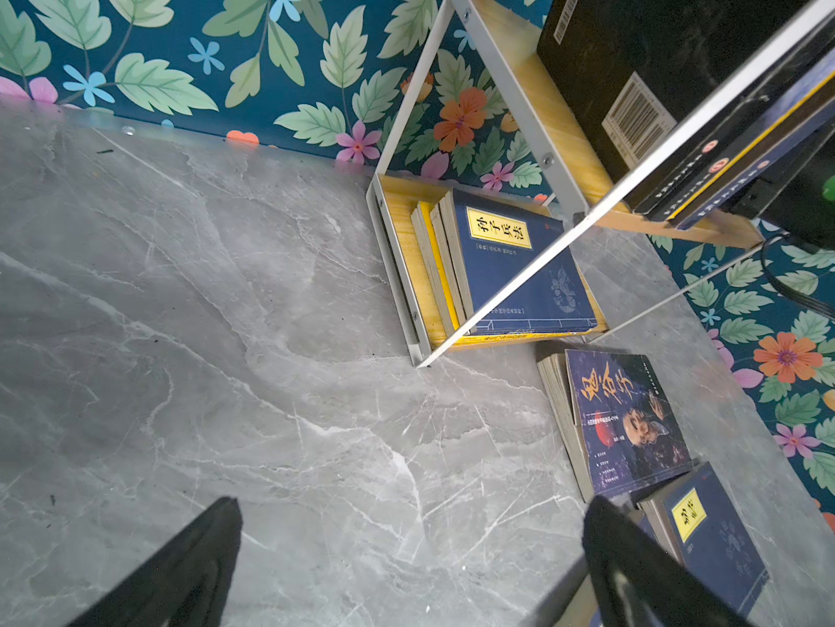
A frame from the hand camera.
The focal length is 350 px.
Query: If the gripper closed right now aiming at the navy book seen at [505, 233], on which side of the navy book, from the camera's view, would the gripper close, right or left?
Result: Left.
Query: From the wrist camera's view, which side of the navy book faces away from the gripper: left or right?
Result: Right.
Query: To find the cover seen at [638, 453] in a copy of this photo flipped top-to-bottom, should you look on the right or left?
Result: Right.
